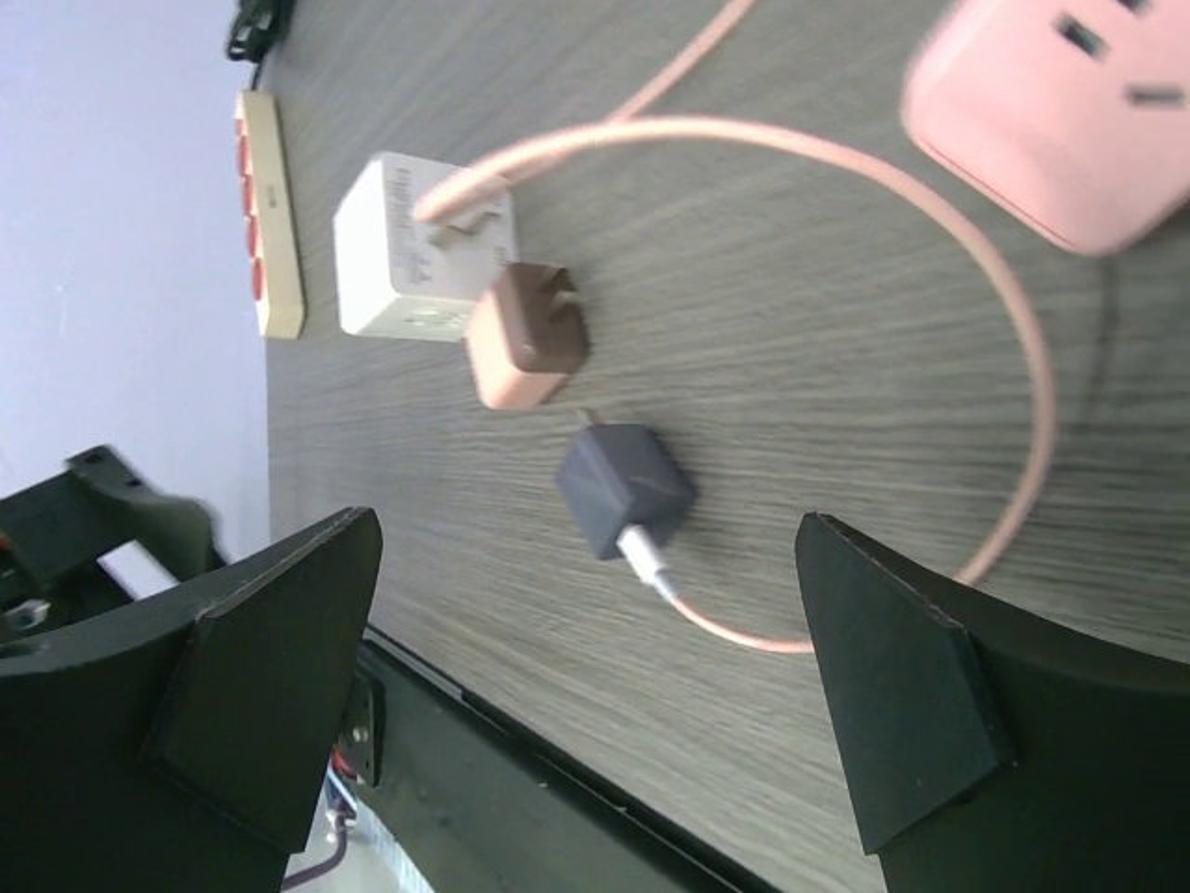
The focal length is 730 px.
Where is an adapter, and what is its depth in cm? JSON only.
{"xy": [411, 278], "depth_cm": 28.3}
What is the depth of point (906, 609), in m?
0.10
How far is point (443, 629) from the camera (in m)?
0.39
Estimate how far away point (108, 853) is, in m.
0.07
